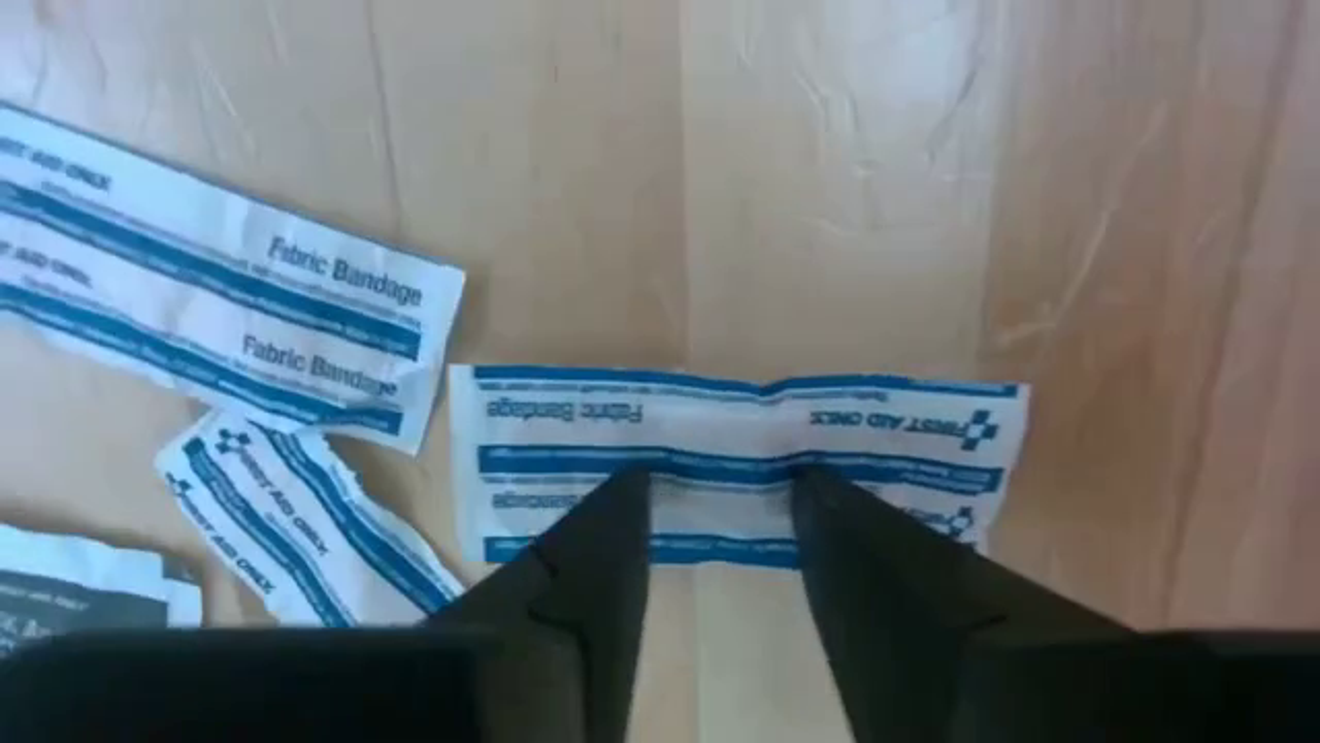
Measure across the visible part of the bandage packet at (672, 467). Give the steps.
Actual size ≈ 7.7 cm
Edge pixels: (454, 463), (1009, 474)
Size in pixels = √((1009 - 454)² + (474 - 463)²) = 555 px
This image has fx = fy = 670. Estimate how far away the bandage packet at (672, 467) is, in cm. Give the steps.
Distance = focal length × actual size / size in pixels = 670 × 7.7 / 555 = 9.3 cm
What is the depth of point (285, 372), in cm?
9.5
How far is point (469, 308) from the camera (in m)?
0.090
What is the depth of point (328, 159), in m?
0.085
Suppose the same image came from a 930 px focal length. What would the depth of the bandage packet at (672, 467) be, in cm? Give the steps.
Distance = focal length × actual size / size in pixels = 930 × 7.7 / 555 = 12.9 cm
